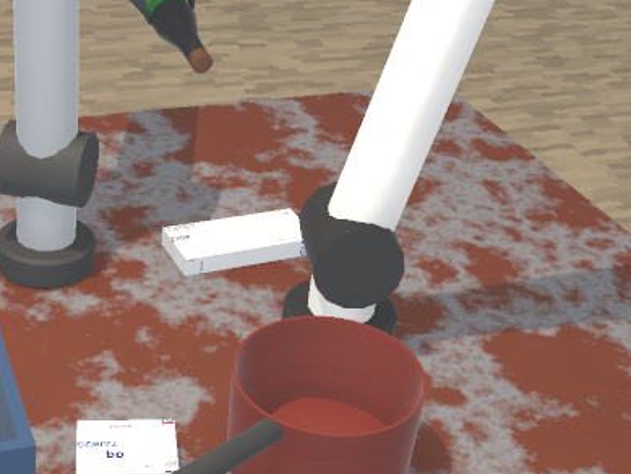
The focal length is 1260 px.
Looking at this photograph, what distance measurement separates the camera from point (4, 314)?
4.176ft

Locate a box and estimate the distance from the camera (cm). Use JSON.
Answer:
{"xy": [234, 241], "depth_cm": 139.9}

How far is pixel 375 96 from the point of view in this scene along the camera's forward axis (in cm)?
117.2

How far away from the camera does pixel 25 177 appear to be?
1263 millimetres

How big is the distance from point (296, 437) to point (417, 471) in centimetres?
16.3

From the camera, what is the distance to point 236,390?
41.93 inches

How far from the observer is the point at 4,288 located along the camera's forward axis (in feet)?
4.30

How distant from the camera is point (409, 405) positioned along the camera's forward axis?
113.7 centimetres

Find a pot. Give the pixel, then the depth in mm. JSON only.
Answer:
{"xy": [315, 395], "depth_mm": 1205}

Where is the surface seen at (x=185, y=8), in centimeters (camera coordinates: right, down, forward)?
(-18.0, -31.6, 174.5)

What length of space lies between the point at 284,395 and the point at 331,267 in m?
0.13

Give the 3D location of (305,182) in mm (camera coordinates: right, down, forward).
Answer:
(-12, -68, 1583)

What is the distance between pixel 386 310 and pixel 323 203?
5.34 inches

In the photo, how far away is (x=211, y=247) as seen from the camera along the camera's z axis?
4.534 ft

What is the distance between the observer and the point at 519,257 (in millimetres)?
1486
